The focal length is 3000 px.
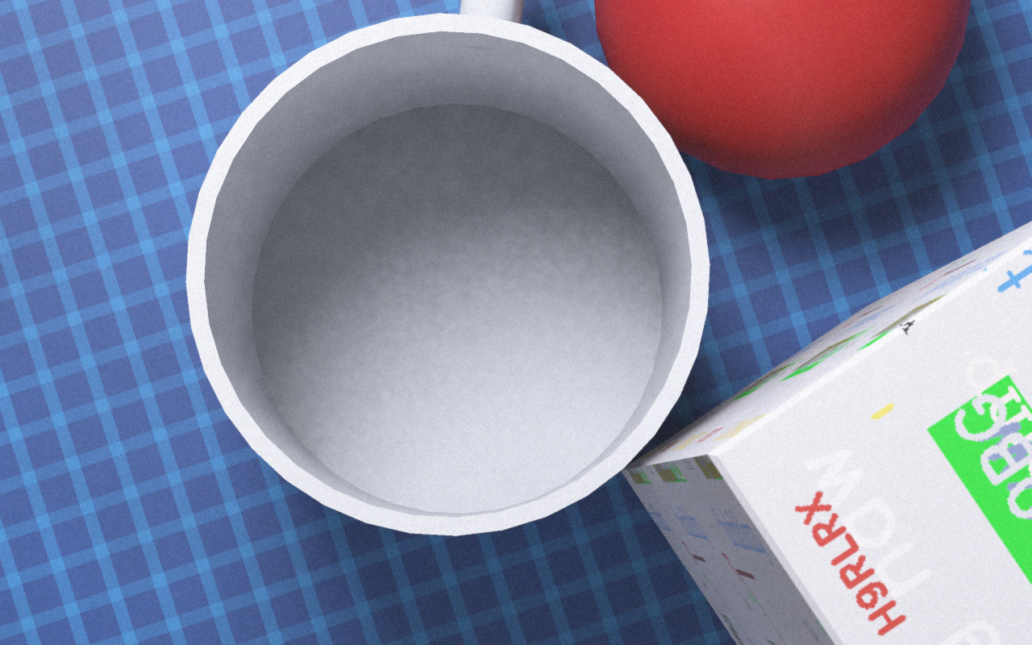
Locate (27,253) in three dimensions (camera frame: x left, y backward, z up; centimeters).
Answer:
(9.7, -59.5, 1.4)

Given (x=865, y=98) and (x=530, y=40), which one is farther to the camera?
(x=865, y=98)

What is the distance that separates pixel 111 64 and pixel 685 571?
15.2 centimetres

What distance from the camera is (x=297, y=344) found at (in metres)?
0.59

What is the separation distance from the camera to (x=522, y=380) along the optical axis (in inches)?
23.22

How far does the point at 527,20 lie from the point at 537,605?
116mm

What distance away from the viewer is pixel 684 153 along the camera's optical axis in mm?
597

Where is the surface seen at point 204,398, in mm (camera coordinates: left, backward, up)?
(62, -593, -15)

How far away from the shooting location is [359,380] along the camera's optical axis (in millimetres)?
590

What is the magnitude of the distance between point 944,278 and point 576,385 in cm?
18.5

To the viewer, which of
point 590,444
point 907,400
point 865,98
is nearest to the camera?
point 907,400

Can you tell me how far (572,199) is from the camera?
0.59 meters

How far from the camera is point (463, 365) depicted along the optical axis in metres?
0.59

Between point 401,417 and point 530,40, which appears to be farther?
point 401,417

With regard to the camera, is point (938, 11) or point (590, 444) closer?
point (938, 11)

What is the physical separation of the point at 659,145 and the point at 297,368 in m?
0.12

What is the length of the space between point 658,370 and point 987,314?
223 millimetres

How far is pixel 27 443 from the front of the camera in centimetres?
59.3

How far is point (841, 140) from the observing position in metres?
0.55

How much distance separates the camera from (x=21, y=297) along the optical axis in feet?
1.95

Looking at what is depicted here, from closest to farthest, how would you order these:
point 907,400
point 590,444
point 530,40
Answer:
point 907,400
point 530,40
point 590,444

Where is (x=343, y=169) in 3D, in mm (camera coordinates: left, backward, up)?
(34, -592, 30)
